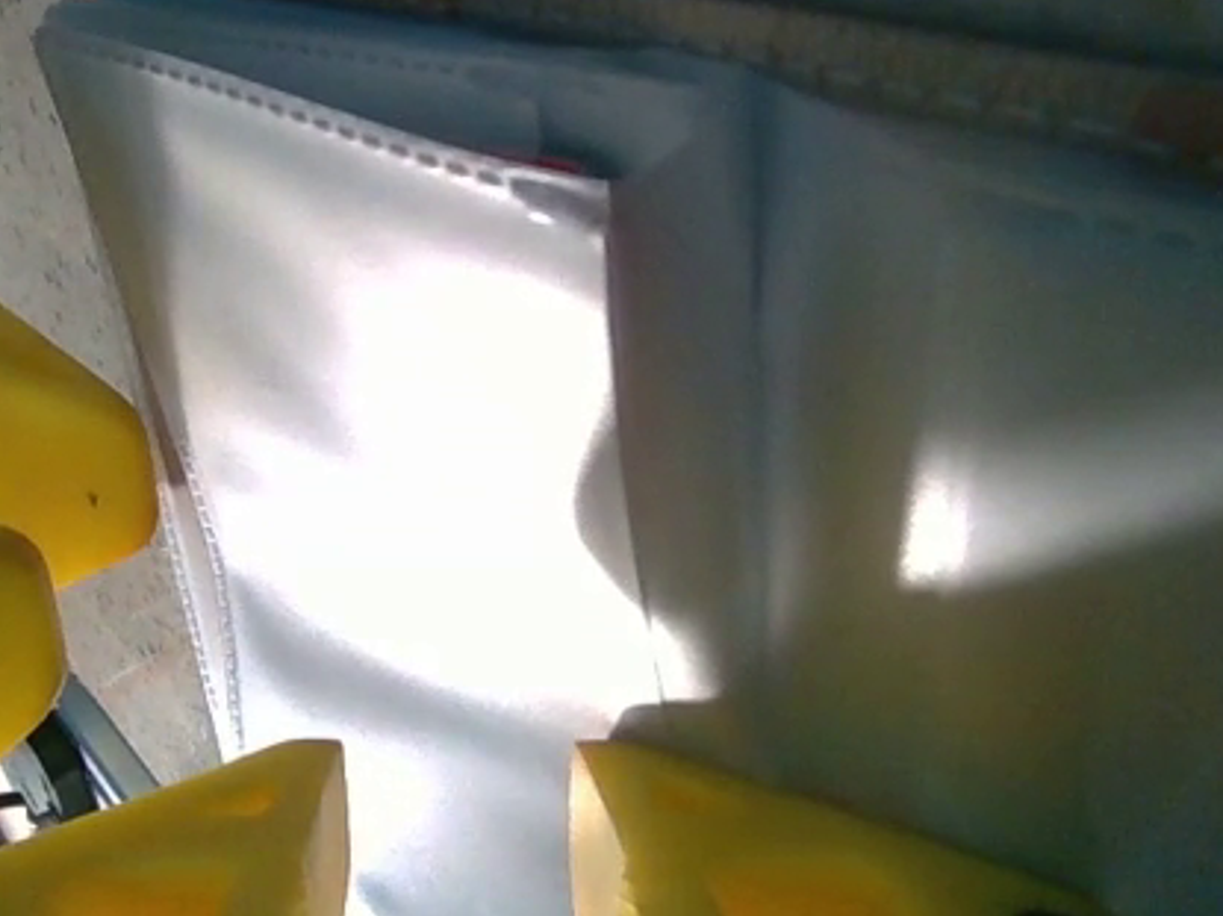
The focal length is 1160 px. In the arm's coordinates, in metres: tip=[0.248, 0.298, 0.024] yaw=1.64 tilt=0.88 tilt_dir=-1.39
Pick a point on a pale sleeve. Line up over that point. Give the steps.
Pale sleeve: at (381, 416)
Where the gripper would land: (545, 737)
Error right in the image: about -0.017 m
Error up in the image: about 0.025 m
Image right, in the arm's axes = (cos(yaw), sin(yaw)) = (cos(1.64), sin(1.64)) = (-0.069, 0.998)
Image up, in the arm's axes = (-sin(yaw), cos(yaw)) = (-0.998, -0.069)
Move = error right * image right + error up * image up = -0.017 * (-0.069, 0.998) + 0.025 * (-0.998, -0.069) = (-0.024, -0.019) m
New position = tip + move = (0.248, 0.298) + (-0.024, -0.019) = (0.224, 0.279) m
Length of the move = sqrt((-0.024)^2 + (-0.019)^2) = 0.031 m
Lined up already (within 0.02 m)? 0.031 >= 0.02, so no
